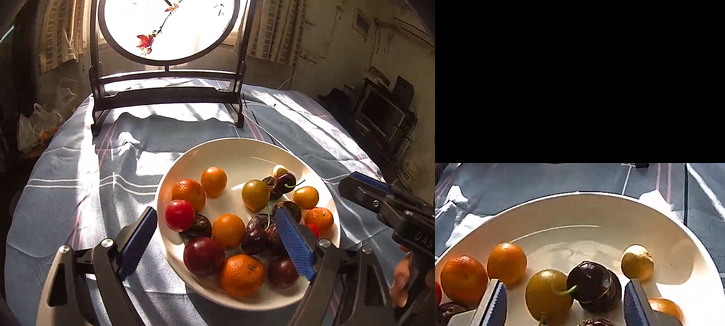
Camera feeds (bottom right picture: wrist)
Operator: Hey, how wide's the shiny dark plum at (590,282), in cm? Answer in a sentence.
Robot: The shiny dark plum at (590,282) is roughly 4.1 centimeters across.
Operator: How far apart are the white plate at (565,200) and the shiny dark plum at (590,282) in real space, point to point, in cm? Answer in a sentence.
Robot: As the crow flies, the white plate at (565,200) to the shiny dark plum at (590,282) is 10.7 centimeters.
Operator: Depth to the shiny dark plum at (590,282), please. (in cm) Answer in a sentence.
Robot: The distance between the lens and the shiny dark plum at (590,282) is 22.3 centimeters.
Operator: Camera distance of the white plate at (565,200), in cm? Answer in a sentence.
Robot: The white plate at (565,200) appears at a camera distance of 30.8 centimeters.
